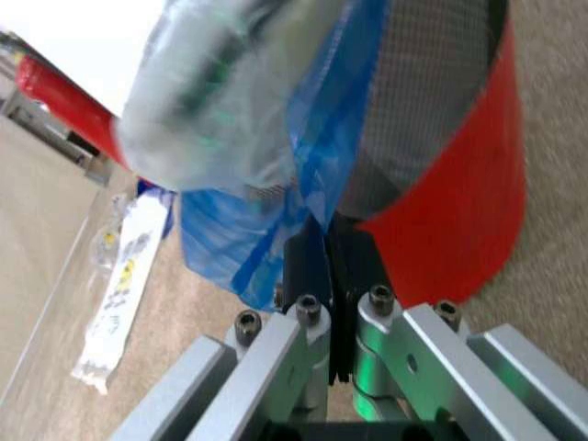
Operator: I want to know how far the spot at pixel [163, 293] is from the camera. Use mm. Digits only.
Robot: 697
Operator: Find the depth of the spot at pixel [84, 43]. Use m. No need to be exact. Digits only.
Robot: 0.69
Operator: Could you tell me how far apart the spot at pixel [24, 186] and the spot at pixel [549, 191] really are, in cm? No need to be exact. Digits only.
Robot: 214
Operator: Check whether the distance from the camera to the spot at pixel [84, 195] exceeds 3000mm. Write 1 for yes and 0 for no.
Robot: 0
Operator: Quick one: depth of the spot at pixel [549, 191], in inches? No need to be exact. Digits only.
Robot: 10
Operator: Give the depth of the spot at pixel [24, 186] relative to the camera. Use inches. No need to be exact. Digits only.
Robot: 63
